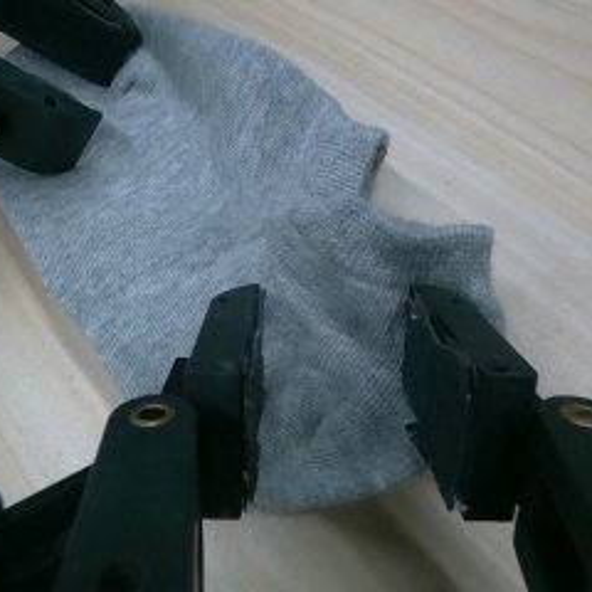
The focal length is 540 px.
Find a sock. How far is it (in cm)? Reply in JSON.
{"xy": [210, 201], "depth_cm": 13.1}
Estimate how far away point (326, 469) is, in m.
0.09
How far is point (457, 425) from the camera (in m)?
0.07
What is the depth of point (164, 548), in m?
0.05
